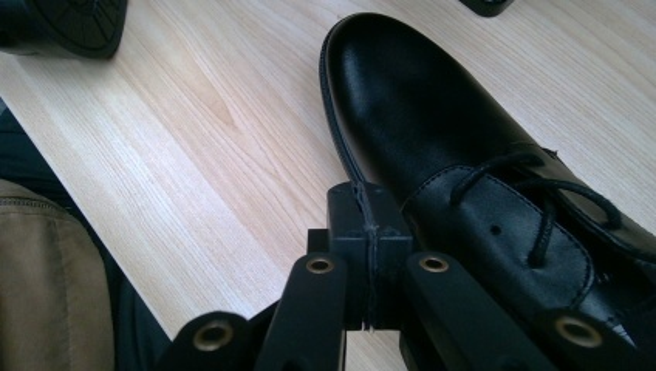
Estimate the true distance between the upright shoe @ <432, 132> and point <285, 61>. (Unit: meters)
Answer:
0.138 m or so.
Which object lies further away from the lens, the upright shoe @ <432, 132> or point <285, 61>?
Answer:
Looks like point <285, 61>.
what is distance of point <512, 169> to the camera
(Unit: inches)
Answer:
The camera is 5.3 in from point <512, 169>.
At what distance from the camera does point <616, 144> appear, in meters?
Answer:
0.208 m or so.
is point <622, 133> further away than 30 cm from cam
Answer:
no
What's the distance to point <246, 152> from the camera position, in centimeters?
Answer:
Approximately 23.3 cm.
